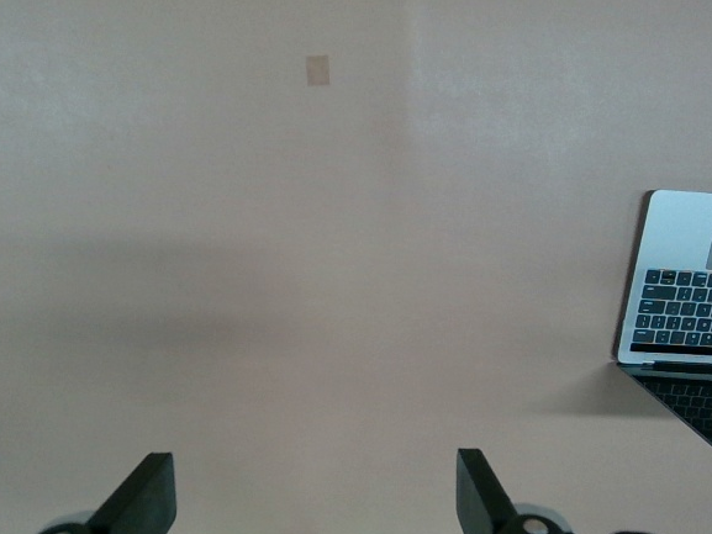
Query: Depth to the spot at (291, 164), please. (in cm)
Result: roughly 53.1 centimeters
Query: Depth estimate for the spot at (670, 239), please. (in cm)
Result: roughly 55.7 centimeters
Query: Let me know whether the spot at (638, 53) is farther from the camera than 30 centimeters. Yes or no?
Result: yes
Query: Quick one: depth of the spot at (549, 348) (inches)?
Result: roughly 23.0 inches
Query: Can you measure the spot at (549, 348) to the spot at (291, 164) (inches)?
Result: roughly 14.9 inches
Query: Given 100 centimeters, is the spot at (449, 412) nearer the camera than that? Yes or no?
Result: yes
